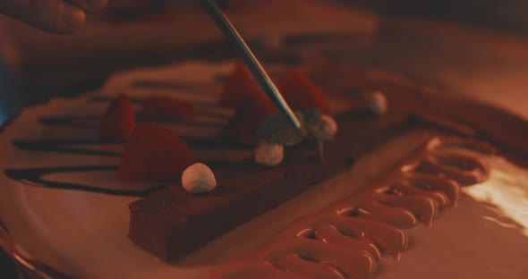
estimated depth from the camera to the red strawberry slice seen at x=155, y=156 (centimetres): 33.6
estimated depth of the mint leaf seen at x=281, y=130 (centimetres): 34.1
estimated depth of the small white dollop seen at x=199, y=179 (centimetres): 30.8
